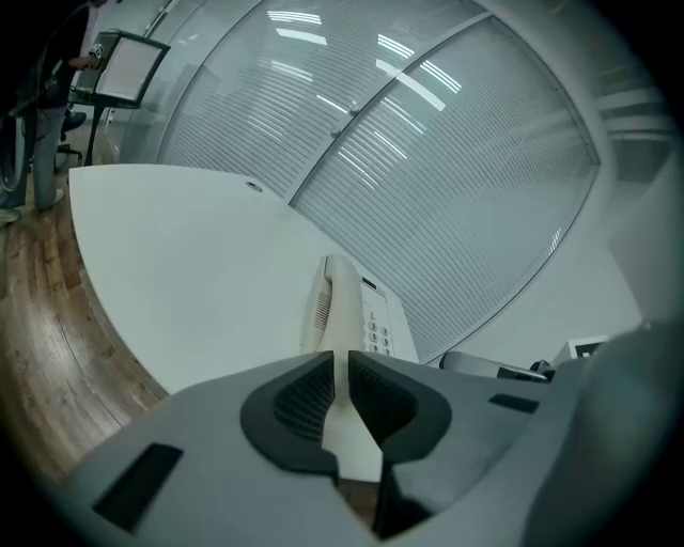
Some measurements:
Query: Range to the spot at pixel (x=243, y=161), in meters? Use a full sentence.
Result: In this image, the depth of the spot at pixel (x=243, y=161) is roughly 0.54 m.
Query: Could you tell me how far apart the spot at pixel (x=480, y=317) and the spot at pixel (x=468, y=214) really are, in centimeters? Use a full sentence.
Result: The spot at pixel (x=480, y=317) and the spot at pixel (x=468, y=214) are 52 cm apart.
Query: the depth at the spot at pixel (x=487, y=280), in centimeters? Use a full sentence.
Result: From where the picture was taken, the spot at pixel (x=487, y=280) is about 59 cm away.
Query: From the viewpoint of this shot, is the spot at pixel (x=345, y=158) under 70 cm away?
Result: Yep
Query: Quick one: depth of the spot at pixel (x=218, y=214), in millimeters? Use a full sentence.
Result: Seen from the camera, the spot at pixel (x=218, y=214) lies at a depth of 268 mm.
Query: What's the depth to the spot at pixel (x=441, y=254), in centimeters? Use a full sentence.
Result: The z-distance from the camera to the spot at pixel (x=441, y=254) is 59 cm.
